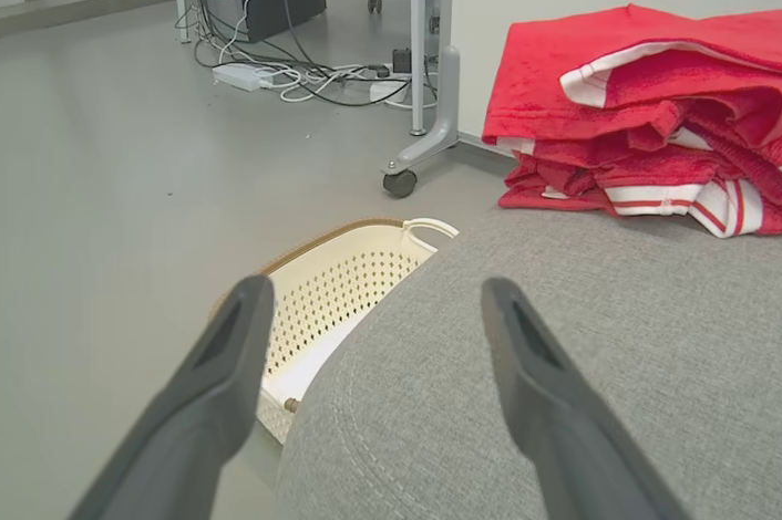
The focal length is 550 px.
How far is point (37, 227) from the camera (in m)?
1.08
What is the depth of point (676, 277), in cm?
28.1
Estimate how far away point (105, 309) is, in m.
0.87
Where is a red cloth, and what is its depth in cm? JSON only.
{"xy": [707, 118], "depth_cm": 28.8}
